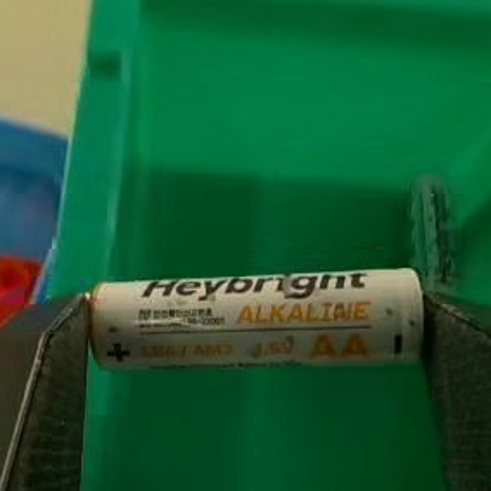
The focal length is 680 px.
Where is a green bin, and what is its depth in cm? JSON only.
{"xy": [301, 192], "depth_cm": 21.0}
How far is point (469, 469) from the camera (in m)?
0.079
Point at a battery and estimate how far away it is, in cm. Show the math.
Location: (253, 318)
Endpoints: (92, 329), (421, 314)
Apparent span = sqrt((421 - 92)^2 + (329 - 314)^2) = 329 px
True span: about 4.6 cm
Distance = focal length * true span / apparent span = 680 * 4.6 / 329 = 9.5 cm
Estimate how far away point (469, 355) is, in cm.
8.1
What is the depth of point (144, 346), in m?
0.100
